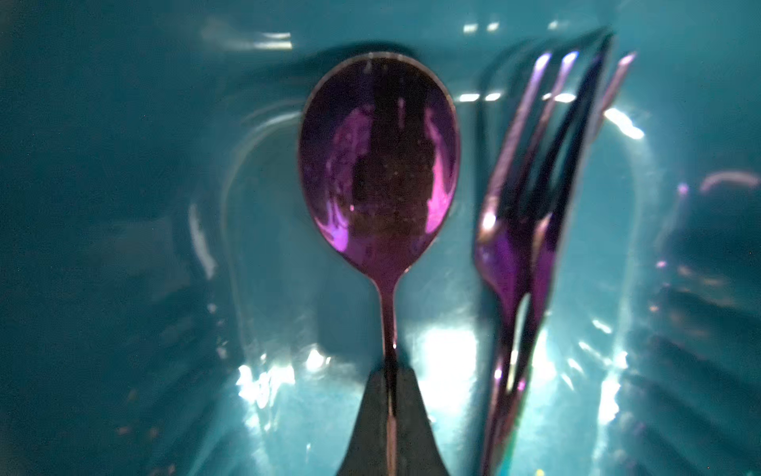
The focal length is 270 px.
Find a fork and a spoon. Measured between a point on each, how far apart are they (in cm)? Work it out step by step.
Fork: pixel (521, 217), depth ≈ 8.1 cm
Spoon: pixel (408, 182), depth ≈ 7.0 cm
Gap in the image plane ≈ 3.6 cm
Depth gap = 8.1 - 7.0 = 1.1 cm
Distance = √(gap in the image plane² + depth gap²) = √(3.6² + 1.1²) = 3.8 cm
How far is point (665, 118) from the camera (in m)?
0.072
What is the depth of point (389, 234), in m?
0.075
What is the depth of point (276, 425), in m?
0.102
